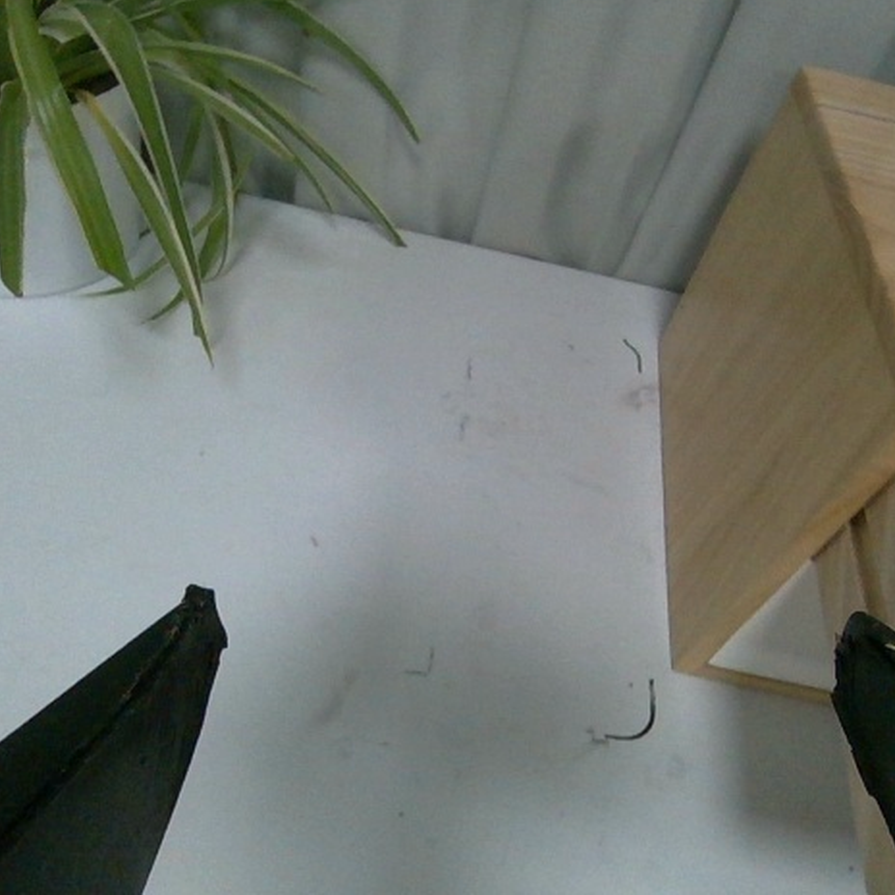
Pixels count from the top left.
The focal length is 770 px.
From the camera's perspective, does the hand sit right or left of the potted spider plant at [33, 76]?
Right
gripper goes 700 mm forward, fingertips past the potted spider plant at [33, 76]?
Yep
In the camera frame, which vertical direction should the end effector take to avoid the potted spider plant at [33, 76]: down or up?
Down
